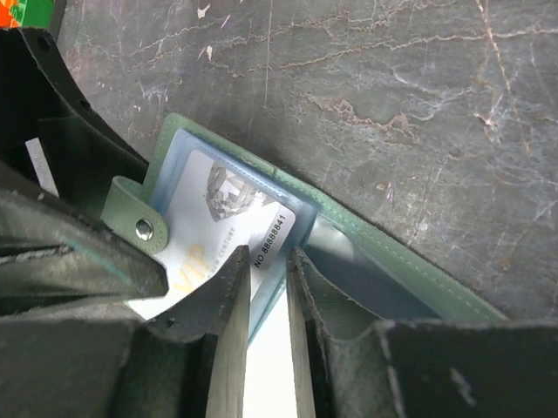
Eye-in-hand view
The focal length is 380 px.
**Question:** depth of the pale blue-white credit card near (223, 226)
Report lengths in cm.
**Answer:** About 16 cm

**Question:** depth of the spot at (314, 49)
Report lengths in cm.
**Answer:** About 15 cm

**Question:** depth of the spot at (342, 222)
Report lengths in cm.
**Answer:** About 14 cm

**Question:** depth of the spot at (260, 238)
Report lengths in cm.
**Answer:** About 15 cm

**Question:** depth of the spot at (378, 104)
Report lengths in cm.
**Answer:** About 13 cm

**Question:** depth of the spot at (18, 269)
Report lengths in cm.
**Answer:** About 13 cm

